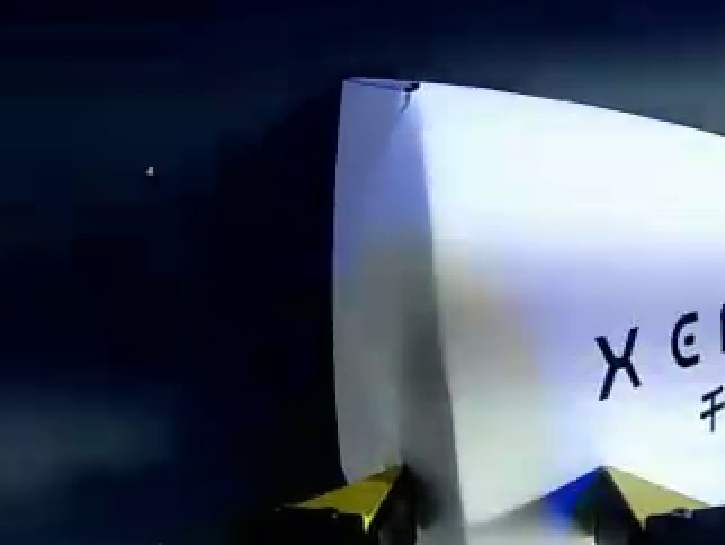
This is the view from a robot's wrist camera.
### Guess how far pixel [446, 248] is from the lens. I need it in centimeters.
8.4 centimeters

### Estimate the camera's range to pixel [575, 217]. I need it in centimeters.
9.2 centimeters

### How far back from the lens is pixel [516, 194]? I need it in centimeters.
8.9 centimeters

